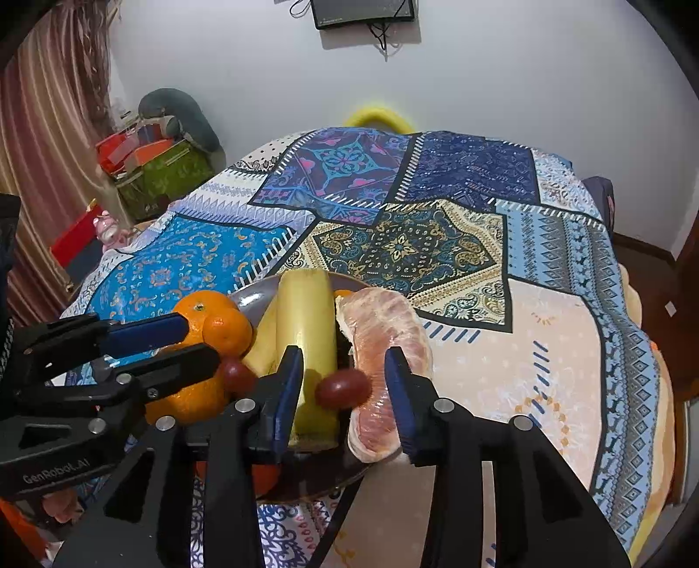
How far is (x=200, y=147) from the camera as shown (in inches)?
47.59

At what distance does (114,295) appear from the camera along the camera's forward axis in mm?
251

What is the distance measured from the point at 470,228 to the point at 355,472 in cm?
26.6

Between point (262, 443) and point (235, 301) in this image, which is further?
point (235, 301)

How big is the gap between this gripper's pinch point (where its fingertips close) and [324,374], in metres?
0.019

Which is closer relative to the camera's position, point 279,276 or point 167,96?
point 279,276

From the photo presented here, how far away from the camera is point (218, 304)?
193 millimetres

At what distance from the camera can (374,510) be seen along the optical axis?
0.382 ft

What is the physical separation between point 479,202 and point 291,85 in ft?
3.728

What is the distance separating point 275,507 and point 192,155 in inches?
63.39

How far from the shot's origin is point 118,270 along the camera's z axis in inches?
10.84

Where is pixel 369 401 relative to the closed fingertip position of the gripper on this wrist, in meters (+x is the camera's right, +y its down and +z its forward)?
(0.013, 0.021, 0.002)

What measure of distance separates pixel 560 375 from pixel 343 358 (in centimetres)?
16.2

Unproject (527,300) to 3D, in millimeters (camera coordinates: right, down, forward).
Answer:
(163, 9, 197)

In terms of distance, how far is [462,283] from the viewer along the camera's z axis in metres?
0.227

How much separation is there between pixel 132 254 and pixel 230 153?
126.8cm

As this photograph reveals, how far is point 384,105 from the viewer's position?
0.954 meters

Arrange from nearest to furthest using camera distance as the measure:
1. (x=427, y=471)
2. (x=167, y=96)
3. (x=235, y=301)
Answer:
(x=427, y=471), (x=235, y=301), (x=167, y=96)

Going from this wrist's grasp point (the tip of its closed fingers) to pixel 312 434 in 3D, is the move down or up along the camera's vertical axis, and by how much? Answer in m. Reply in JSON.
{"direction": "down", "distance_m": 0.038}

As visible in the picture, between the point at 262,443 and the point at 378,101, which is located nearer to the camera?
the point at 262,443

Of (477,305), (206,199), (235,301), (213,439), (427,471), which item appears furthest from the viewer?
(206,199)

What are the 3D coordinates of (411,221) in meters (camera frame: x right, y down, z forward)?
(0.080, -0.078, 0.298)

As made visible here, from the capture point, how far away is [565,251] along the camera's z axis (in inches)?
9.15

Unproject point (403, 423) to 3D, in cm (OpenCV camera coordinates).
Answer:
(2.0, 4.3, 7.8)

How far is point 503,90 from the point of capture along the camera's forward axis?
28.32 inches

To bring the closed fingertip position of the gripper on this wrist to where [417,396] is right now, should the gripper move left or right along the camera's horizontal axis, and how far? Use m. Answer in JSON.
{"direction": "right", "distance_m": 0.024}

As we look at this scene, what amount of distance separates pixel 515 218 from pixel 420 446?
320mm
